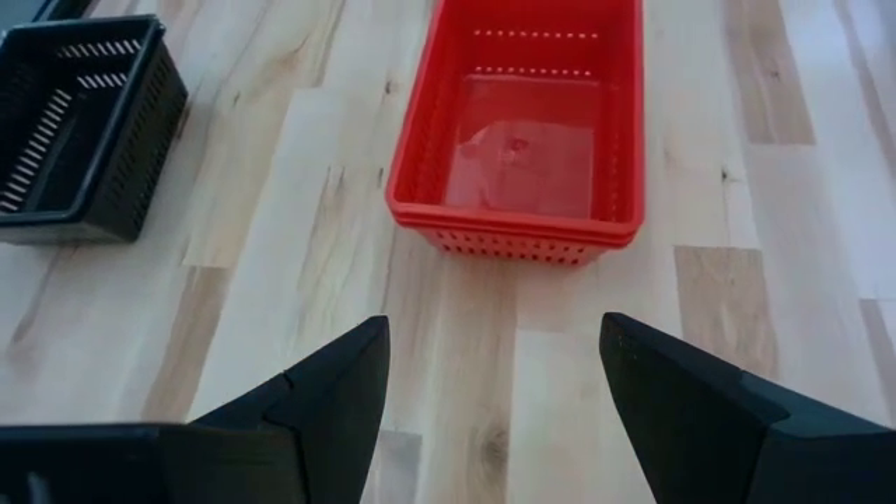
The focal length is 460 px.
- Is my hand nearer to the red basket near x=518, y=175 or to the black basket near x=91, y=84? Answer in JSON.
- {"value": "red basket"}
